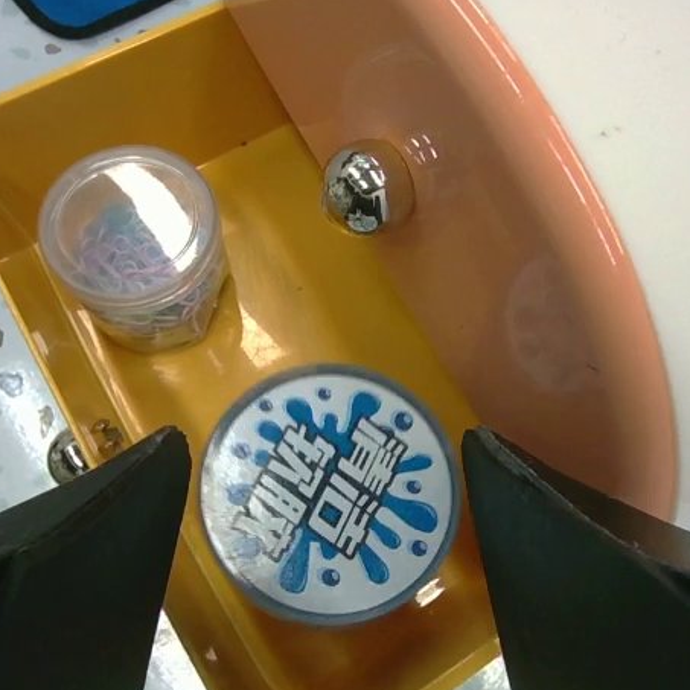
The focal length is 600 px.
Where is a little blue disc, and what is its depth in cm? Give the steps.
Pixel: (335, 527)
Edge pixels: (201, 495), (459, 495)
Span in pixels = 459 - 201 = 258 px
True span ≈ 6.0 cm
Depth = focal length · true span / span in pixels = 600 · 6.0 / 258 = 14.0 cm
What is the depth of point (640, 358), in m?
0.100
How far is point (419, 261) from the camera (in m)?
0.152
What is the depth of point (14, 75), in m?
0.389
